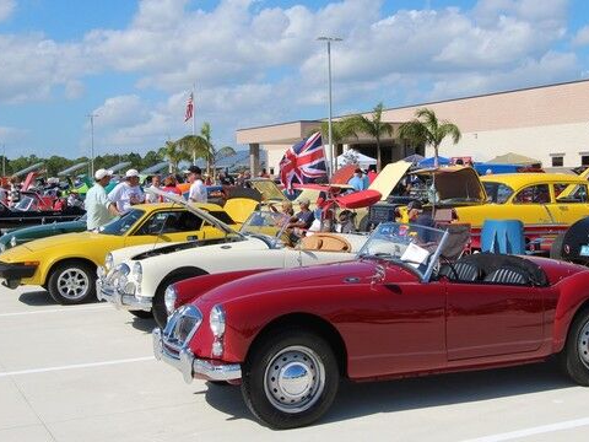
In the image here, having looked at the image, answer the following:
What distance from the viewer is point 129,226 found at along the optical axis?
11.3 meters

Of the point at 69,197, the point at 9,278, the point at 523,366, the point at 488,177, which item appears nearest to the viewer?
the point at 523,366

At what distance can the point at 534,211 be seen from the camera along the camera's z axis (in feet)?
46.9

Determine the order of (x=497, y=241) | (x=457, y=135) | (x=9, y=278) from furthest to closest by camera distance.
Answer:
1. (x=457, y=135)
2. (x=497, y=241)
3. (x=9, y=278)

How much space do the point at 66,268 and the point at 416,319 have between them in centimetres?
664

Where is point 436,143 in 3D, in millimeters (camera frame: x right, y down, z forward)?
(8620, -4739, 49405)

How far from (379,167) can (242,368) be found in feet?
165

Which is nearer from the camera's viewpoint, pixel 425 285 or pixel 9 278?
pixel 425 285

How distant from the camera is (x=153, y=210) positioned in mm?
11375

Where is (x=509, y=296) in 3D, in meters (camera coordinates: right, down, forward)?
(1.57, 0.55, 5.90)

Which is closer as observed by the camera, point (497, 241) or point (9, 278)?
point (9, 278)

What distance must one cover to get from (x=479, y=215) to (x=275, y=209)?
4.28 m

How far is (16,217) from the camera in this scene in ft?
64.7

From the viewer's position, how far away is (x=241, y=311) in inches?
206

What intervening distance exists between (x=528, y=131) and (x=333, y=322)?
43.0 m

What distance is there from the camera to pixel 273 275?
582 centimetres

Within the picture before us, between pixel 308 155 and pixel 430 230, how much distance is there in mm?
9471

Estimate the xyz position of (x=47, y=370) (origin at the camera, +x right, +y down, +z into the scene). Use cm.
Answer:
(-220, 133, 727)

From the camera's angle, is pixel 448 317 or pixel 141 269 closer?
pixel 448 317

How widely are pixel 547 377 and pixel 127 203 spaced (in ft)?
28.9

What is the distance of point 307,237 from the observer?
9554mm

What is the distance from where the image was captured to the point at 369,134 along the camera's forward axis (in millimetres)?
53120

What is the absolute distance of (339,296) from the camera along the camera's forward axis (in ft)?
17.9
